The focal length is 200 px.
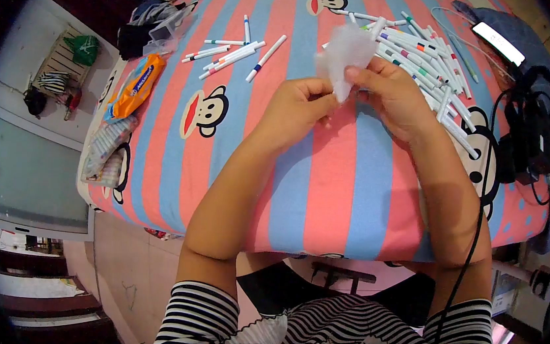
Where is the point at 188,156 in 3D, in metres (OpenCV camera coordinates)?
(-0.155, -0.029, 0.342)

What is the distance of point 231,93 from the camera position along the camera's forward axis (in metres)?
0.352

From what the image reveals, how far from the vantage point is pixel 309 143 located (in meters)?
0.286

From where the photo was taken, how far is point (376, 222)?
0.800 feet

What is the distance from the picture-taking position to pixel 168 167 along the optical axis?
35.1 cm

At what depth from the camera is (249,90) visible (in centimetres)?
34.5

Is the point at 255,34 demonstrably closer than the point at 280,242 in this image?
No

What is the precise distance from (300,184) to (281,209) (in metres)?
0.044

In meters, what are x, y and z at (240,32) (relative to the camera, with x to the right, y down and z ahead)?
(-0.082, -0.323, 0.387)

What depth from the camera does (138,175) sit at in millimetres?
379

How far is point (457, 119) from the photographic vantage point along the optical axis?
8.47 inches

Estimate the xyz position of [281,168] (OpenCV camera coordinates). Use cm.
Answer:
(1.0, -0.6, 29.4)

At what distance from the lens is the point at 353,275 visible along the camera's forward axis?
751mm

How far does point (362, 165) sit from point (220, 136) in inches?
9.06

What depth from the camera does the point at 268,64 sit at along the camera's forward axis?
0.345 meters

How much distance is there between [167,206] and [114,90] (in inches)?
21.75

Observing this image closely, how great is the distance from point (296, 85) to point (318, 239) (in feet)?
0.686

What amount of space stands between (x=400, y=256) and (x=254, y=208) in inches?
9.26

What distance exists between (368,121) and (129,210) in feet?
1.756
